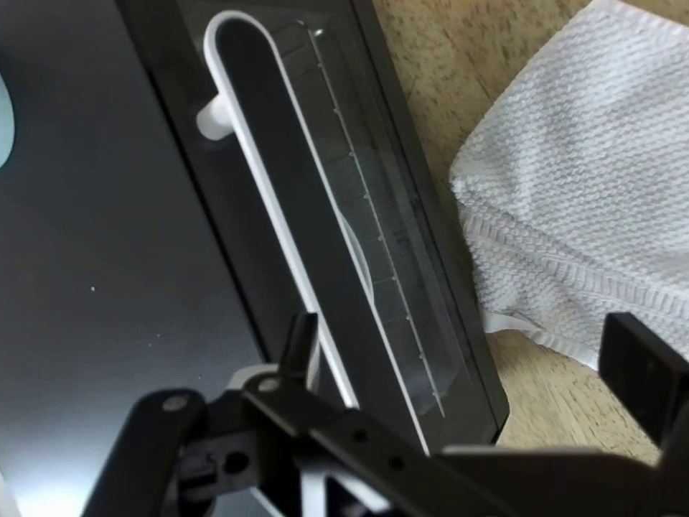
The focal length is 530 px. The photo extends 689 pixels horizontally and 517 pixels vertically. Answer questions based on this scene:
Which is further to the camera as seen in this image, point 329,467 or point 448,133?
point 448,133

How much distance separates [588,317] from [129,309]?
0.263 meters

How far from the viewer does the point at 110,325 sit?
21.1 centimetres

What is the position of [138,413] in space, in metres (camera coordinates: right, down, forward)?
(-0.040, 0.030, 0.105)

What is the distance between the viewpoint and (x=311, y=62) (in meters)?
0.261

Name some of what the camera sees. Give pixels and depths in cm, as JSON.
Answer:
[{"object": "white cloth", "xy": [618, 166], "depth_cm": 28.6}, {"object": "pale-edged bar handle", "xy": [302, 193], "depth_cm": 16.0}]

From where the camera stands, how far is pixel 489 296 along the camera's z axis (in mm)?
335

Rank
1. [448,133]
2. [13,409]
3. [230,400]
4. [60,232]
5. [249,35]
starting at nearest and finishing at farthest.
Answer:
[230,400] < [249,35] < [60,232] < [13,409] < [448,133]

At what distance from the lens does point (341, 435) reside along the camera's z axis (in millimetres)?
90

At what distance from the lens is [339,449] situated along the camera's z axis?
0.284 feet

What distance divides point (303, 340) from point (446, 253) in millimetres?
193

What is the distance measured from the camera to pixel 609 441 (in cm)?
35.0

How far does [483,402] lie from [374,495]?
0.840 feet

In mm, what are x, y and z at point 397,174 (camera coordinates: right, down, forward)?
(30, -47, 296)

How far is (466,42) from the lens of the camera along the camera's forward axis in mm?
316

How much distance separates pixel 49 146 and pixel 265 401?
0.139 metres

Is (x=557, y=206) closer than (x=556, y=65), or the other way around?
(x=556, y=65)

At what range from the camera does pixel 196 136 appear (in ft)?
0.565
